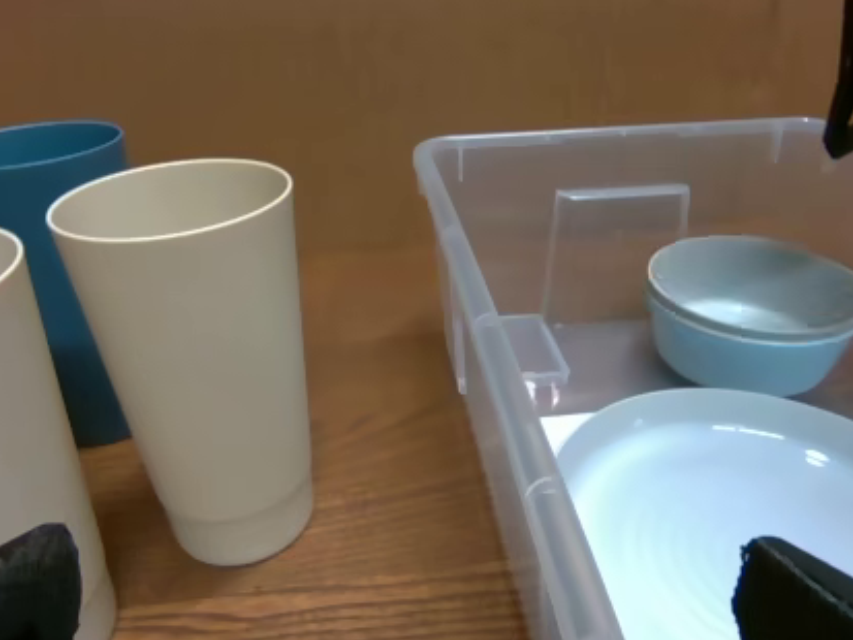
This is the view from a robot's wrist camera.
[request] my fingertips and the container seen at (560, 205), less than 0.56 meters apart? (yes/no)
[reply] yes
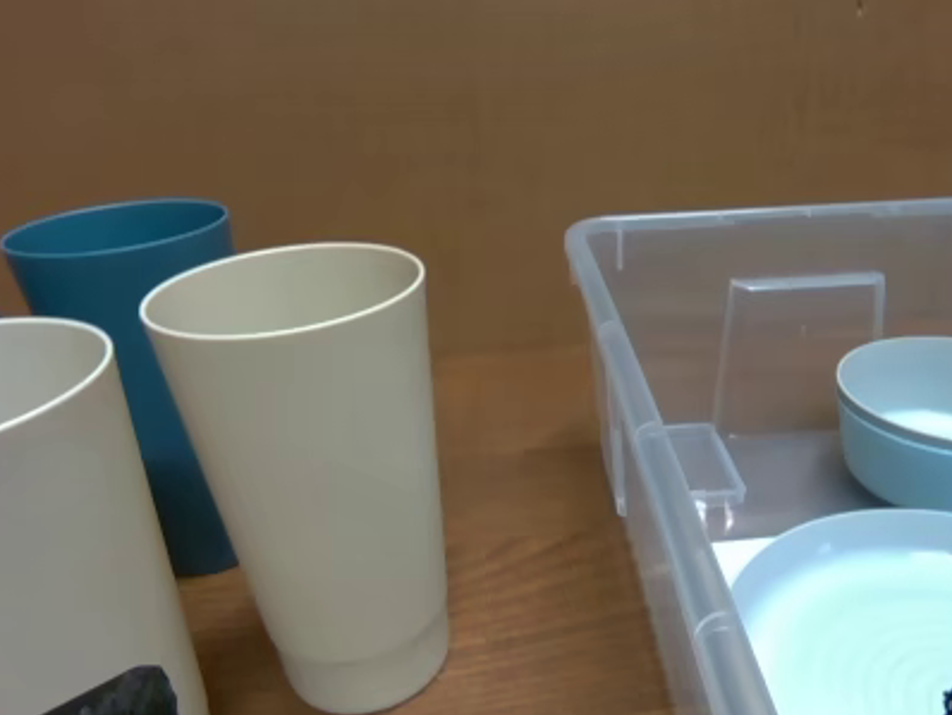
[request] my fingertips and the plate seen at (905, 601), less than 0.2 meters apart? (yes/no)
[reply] no
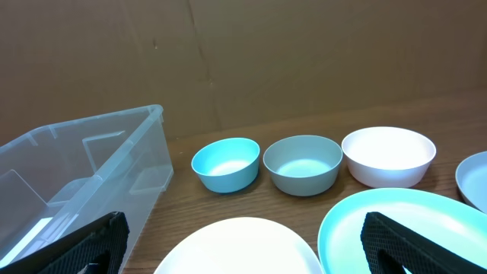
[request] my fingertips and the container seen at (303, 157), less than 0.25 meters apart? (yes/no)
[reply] no
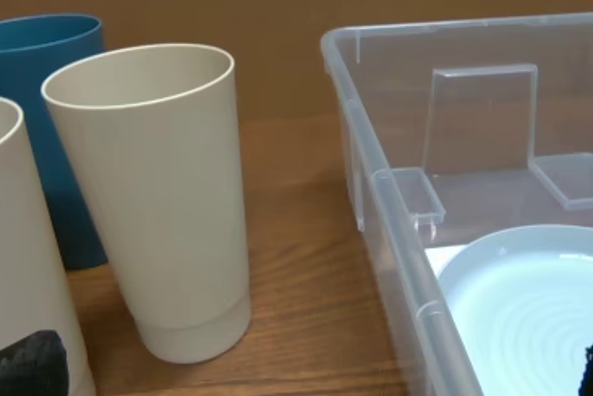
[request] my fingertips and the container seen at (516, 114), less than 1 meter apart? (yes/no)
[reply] yes
